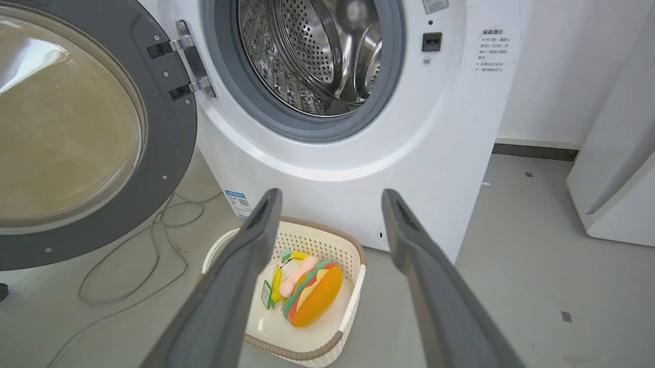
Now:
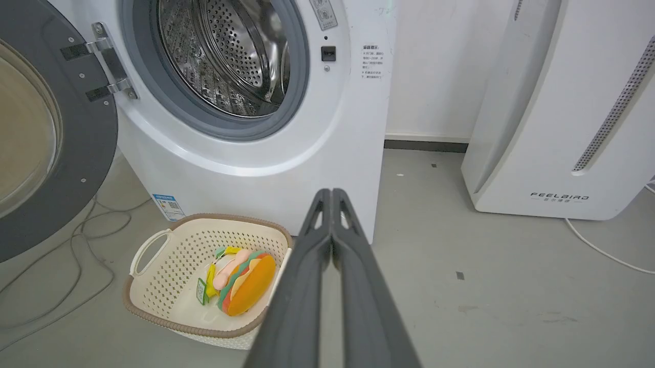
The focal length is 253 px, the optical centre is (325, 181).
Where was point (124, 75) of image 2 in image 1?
[204, 74]
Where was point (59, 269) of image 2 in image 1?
[141, 254]
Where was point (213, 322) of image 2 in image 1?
[276, 329]
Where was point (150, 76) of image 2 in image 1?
[228, 74]
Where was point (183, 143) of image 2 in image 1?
[257, 143]
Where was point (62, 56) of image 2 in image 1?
[148, 55]
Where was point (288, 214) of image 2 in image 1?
[361, 224]
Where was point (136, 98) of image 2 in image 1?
[214, 96]
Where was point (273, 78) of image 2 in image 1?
[345, 74]
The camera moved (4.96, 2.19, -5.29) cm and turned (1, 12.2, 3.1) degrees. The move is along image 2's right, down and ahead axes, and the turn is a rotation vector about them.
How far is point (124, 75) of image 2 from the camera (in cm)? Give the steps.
Match in image 1: (204, 74)
Lens distortion: small
With the camera's turn undone = (204, 74) rotated by (-1, -12.2, -3.1) degrees = (124, 73)
Shift in y = 73 - 75 = -2 px, too small to triangulate
Depth by eye ≈ 47.7 cm
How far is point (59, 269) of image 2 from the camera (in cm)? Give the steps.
Match in image 1: (141, 254)
Lens distortion: too large to triangulate
Depth by eye ≈ 68.2 cm
